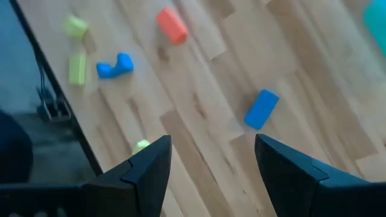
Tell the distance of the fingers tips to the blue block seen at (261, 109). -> Approximately 22.7 centimetres.
